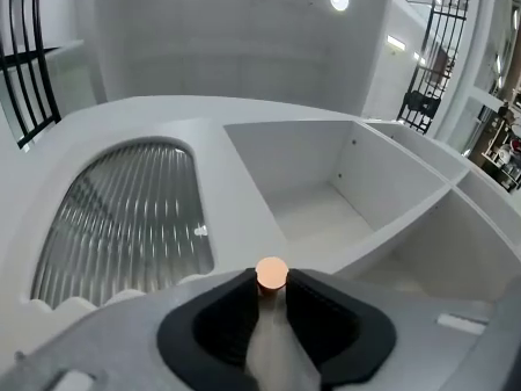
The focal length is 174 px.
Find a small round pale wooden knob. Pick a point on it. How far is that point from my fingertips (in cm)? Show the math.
Where the fingertips would meet: pixel (284, 265), depth ≈ 11.0 cm
Small round pale wooden knob: pixel (271, 271), depth ≈ 9.2 cm
Forward = object depth - fingertip depth = 9.2 - 11.0 = -1.8 cm
Right of the fingertips ≈ -0.9 cm
Down from the fingertips ≈ -0.6 cm
Total distance = √(forward² + right² + down²) = √((-1.8)² + (-0.9)² + (-0.6)²) = 2.1 cm
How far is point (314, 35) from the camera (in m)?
3.605
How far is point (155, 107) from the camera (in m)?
1.193
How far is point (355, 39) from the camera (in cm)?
353.8
